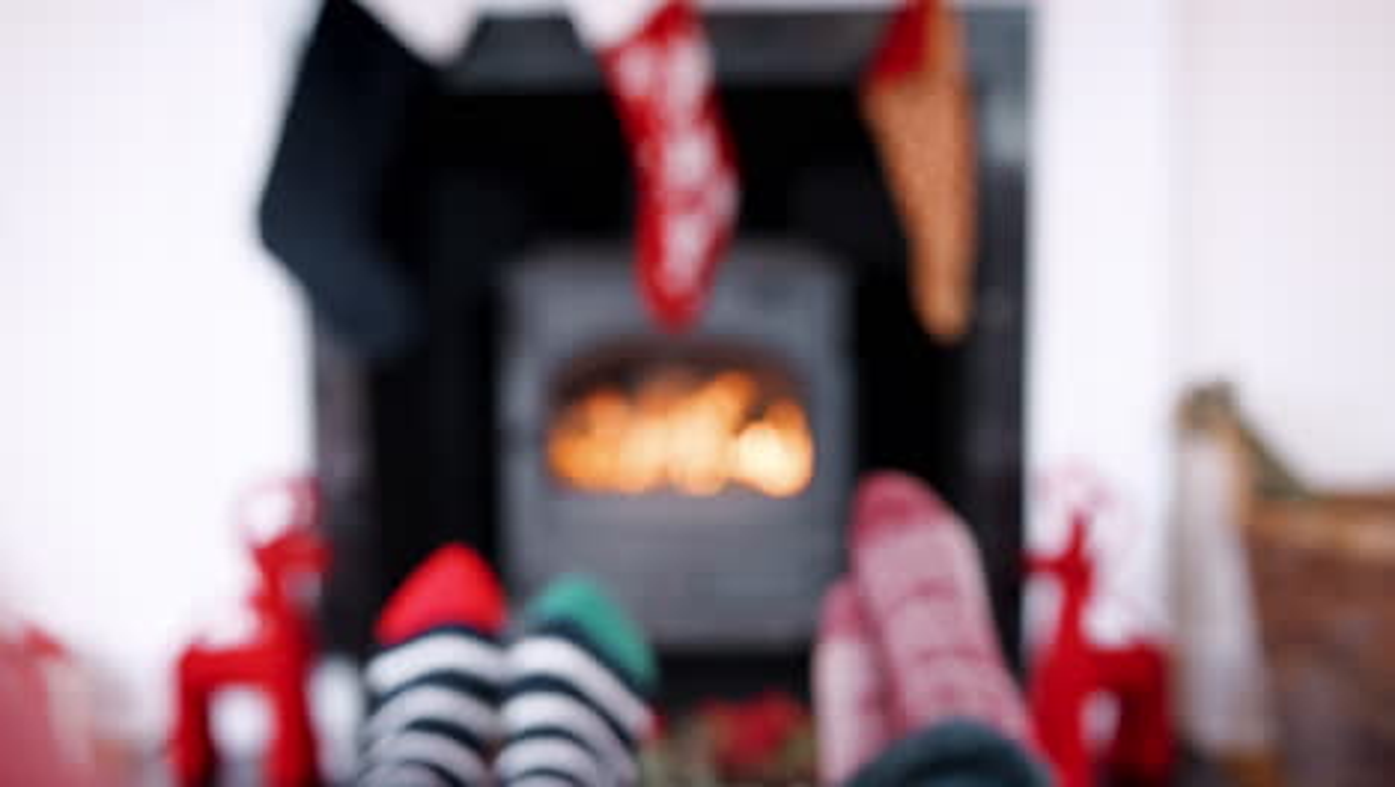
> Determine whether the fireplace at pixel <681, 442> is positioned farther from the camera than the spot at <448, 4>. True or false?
true
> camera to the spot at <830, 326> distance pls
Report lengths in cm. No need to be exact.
The depth is 164 cm.
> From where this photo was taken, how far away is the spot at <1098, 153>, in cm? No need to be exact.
Close to 156 cm.
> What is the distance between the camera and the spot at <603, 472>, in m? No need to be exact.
I'd estimate 1.74 m.
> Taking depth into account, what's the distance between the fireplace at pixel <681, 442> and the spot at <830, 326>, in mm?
Approximately 262 mm.
